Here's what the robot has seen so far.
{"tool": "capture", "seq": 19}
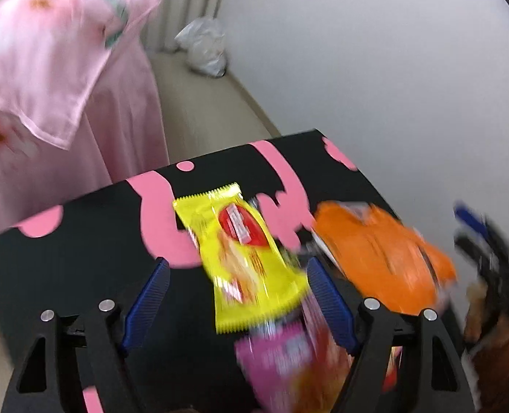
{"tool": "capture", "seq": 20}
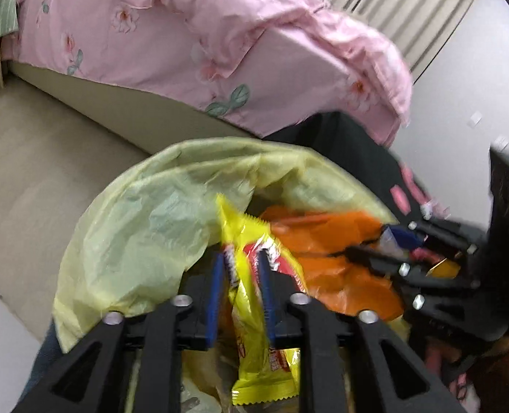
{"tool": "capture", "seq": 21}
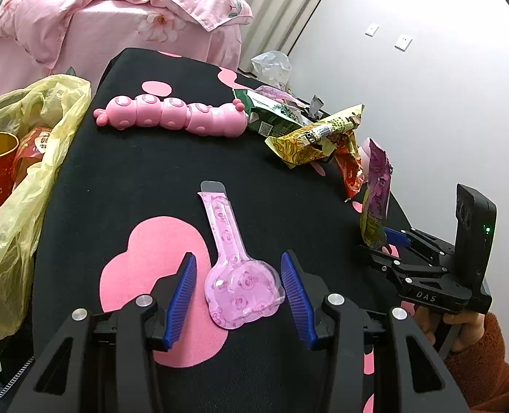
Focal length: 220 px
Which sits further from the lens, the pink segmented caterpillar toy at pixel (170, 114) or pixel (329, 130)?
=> Pixel (329, 130).
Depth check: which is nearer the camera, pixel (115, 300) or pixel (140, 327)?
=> Pixel (140, 327).
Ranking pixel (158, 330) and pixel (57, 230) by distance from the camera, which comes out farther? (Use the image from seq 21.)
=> Pixel (57, 230).
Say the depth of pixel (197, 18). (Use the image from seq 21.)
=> 0.293 m.
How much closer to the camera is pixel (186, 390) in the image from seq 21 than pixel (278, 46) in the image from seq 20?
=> 0.293 m.
